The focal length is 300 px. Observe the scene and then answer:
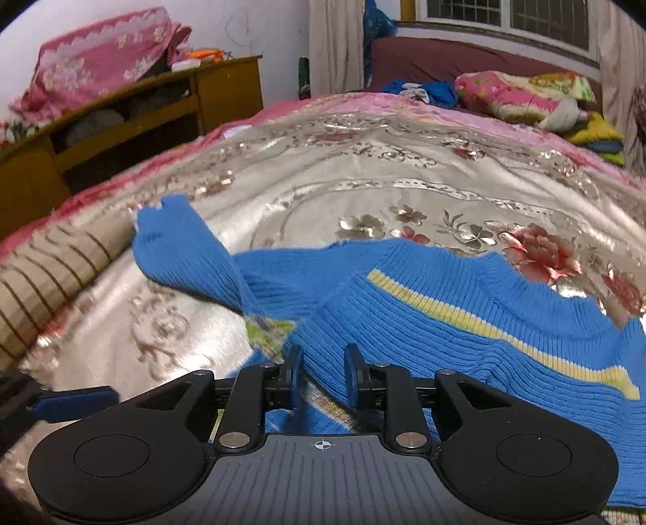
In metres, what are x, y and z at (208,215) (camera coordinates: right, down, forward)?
(-0.142, -0.078, 0.348)

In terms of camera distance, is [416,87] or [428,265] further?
[416,87]

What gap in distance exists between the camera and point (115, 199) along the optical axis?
18.00 inches

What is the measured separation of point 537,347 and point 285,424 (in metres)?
0.184

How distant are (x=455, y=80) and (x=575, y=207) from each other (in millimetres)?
1464

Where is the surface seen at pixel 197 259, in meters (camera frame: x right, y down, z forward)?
(-0.107, -0.016, 0.237)

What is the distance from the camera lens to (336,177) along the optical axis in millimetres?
393

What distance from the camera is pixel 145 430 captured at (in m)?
0.053

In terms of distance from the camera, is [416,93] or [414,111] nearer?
[414,111]

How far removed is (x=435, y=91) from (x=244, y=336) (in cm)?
173.8

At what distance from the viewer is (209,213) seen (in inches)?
13.96

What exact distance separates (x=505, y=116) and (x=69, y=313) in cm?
163.5

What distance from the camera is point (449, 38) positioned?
1389 mm

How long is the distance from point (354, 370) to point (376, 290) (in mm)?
121

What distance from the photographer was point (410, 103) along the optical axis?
2.937ft

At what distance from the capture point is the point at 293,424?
153 millimetres

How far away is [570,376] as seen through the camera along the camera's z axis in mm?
154

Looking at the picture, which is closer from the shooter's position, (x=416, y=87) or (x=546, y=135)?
(x=546, y=135)

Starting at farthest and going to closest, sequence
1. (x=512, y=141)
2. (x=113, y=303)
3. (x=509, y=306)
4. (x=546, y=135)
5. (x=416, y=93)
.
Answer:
(x=416, y=93), (x=546, y=135), (x=512, y=141), (x=113, y=303), (x=509, y=306)

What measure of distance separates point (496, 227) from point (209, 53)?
145.9 centimetres

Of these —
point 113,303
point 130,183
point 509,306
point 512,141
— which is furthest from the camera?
point 512,141

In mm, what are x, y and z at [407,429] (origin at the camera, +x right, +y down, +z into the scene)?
(19, 34, 60)

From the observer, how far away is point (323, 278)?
235mm
